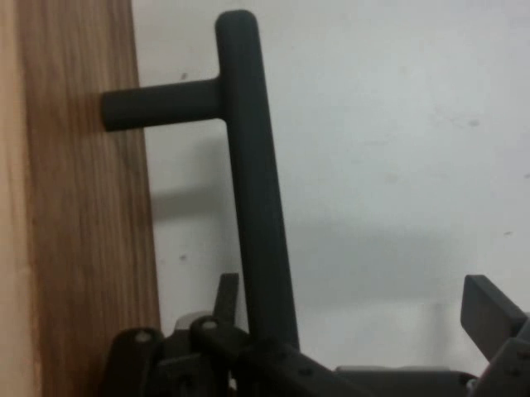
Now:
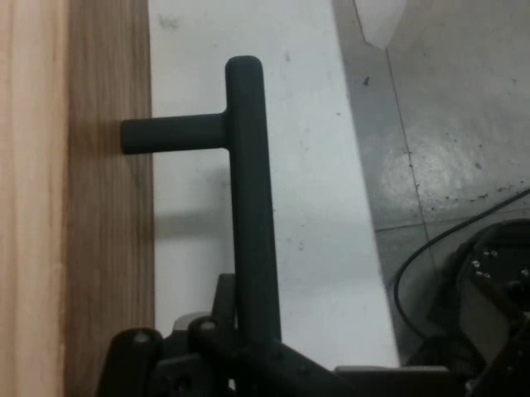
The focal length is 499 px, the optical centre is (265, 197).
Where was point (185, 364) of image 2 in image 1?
on the gripper
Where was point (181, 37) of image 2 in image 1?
out of view
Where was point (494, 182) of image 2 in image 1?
out of view
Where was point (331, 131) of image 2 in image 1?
out of view
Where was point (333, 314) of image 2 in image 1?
out of view
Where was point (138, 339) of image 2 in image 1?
on the gripper
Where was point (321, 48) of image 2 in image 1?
out of view
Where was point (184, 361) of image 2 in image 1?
on the gripper
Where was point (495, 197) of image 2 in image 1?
out of view
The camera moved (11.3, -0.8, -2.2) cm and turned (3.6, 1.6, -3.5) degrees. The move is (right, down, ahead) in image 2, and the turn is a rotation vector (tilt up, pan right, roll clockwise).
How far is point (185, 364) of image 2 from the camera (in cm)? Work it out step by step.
Same point in image 1: it moves with the camera, so can't triangulate
Depth by eye ~ 11.9 cm
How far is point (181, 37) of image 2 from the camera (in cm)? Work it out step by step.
Same point in image 1: out of view, so can't triangulate
Depth by eye ~ 28.4 cm
